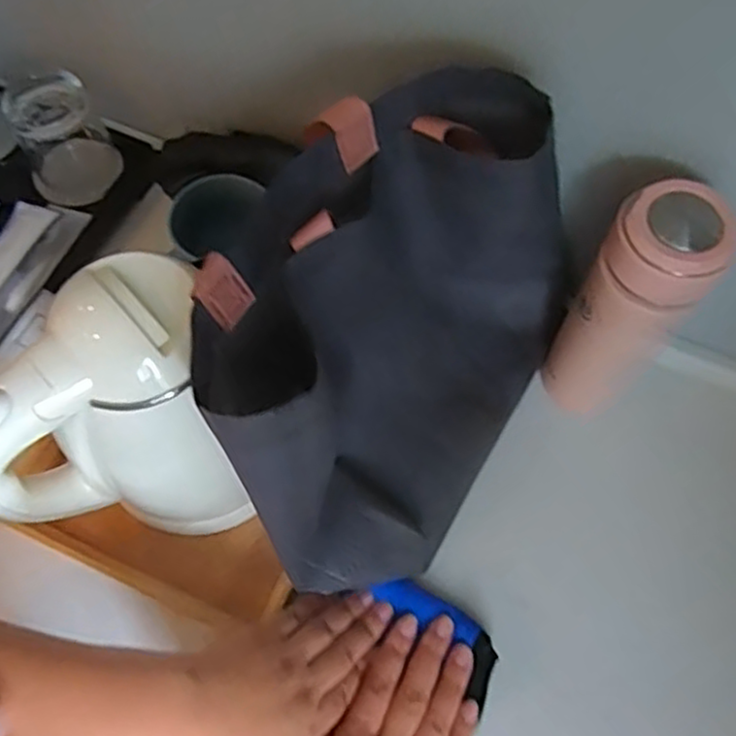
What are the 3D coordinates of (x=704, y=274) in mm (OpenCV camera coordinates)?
(184, -51, 387)

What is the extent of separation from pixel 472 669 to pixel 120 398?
29.0 cm

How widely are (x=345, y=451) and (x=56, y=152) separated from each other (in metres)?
0.410

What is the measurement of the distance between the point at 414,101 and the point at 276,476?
220 mm

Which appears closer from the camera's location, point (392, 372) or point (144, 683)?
point (144, 683)

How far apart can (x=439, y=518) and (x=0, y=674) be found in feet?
0.957

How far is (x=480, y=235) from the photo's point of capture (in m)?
0.435

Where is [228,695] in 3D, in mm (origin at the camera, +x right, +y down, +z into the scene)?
(-74, 175, 377)

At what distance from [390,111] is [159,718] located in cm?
33.9

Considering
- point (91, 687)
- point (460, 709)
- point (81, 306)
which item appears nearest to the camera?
point (91, 687)

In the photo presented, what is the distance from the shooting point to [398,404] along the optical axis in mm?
509

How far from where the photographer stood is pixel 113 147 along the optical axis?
25.90 inches

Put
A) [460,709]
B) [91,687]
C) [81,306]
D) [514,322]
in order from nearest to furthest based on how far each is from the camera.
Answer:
[91,687], [81,306], [460,709], [514,322]

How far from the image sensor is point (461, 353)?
53.1cm

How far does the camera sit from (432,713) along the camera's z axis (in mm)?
453

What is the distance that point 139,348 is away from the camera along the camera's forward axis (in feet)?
1.274

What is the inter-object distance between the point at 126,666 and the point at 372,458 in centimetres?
20.4

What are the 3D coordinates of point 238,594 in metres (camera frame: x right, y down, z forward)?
(-0.093, 0.163, 0.508)

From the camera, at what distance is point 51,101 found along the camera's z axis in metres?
0.584

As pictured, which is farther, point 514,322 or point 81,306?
point 514,322

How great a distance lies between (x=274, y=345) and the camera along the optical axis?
0.386m

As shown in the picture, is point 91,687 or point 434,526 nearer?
point 91,687

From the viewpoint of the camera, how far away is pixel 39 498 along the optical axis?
0.432 meters
